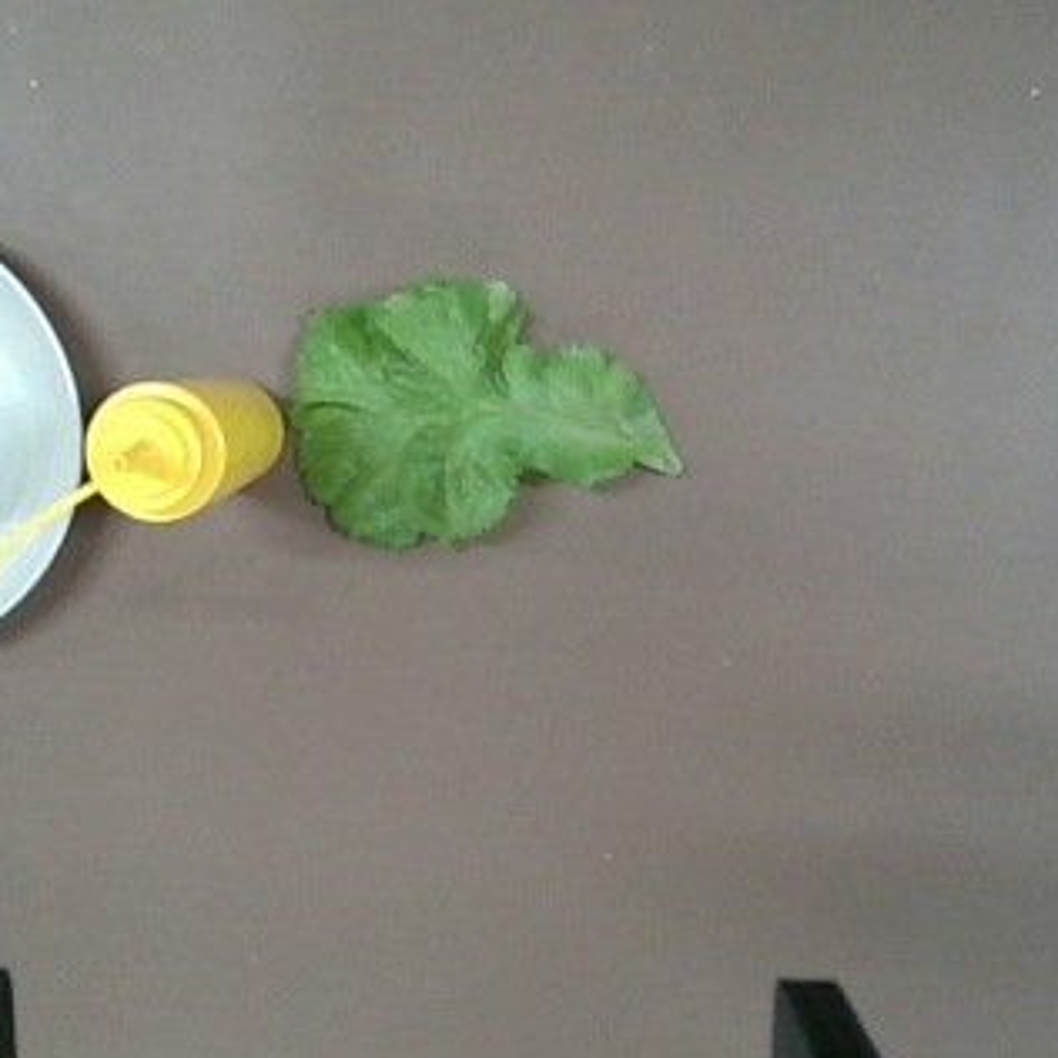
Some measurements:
The true width of the lettuce leaf is 0.142 m.
